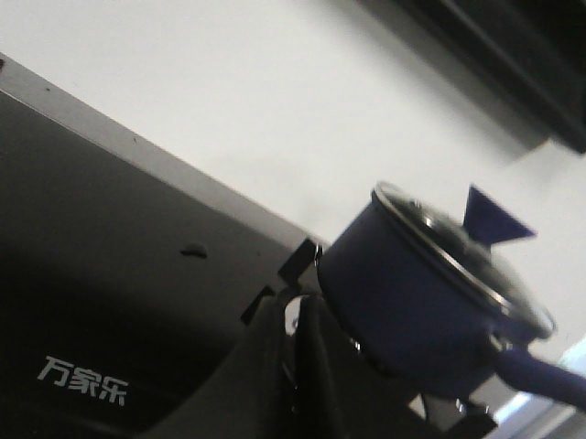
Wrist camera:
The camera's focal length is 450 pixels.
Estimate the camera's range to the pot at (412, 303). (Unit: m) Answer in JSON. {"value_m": 0.291}
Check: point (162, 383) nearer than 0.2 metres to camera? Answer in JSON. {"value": false}
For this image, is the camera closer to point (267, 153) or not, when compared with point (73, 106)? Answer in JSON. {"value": false}
